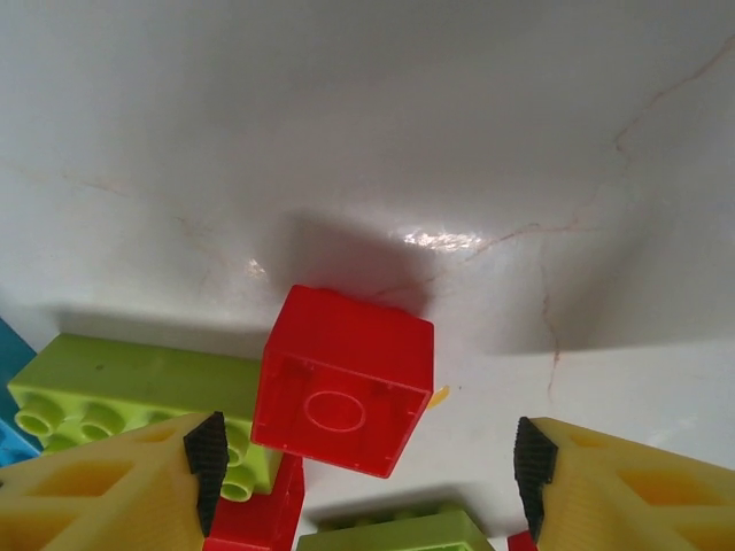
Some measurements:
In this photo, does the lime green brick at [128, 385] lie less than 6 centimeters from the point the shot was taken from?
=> no
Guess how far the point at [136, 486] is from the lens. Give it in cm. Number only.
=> 6.2
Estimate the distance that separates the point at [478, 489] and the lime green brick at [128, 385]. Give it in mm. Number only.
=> 105
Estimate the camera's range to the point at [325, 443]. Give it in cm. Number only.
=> 9.6
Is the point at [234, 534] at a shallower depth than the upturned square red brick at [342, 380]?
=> no
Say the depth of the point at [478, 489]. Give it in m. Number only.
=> 0.138
